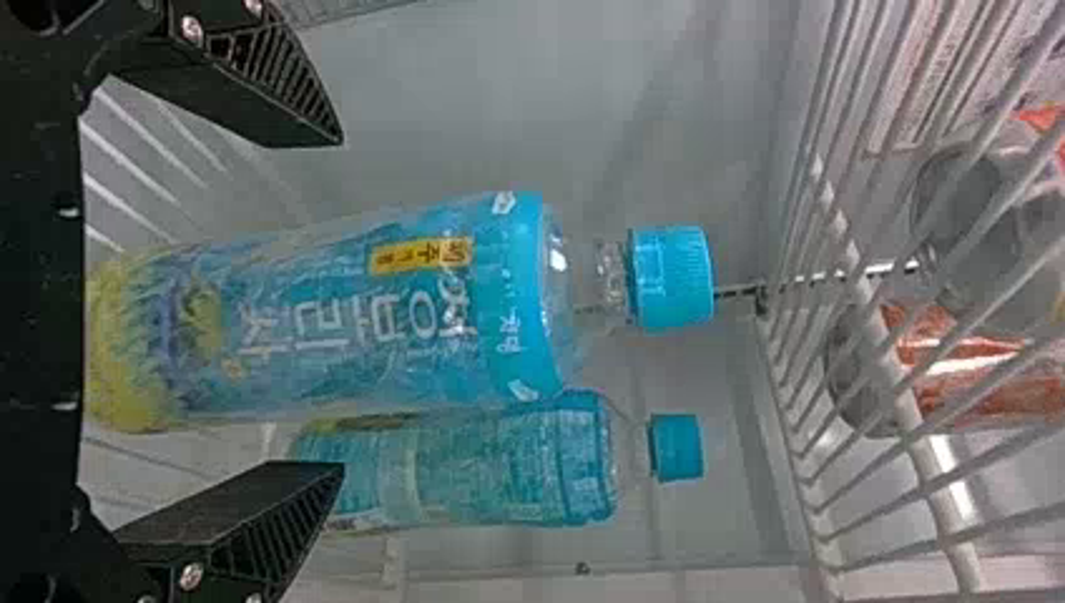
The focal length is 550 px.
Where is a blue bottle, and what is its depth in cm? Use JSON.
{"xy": [433, 307], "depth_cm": 14.7}
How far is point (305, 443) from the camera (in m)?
0.273
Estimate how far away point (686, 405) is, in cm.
41.8
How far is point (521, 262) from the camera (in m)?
0.145
